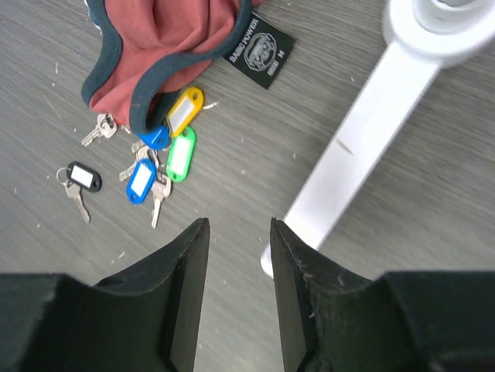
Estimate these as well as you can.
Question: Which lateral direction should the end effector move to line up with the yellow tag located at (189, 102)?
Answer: Left

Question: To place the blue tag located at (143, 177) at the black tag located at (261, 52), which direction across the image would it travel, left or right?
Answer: Right

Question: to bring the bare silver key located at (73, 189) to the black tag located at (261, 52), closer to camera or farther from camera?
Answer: Closer

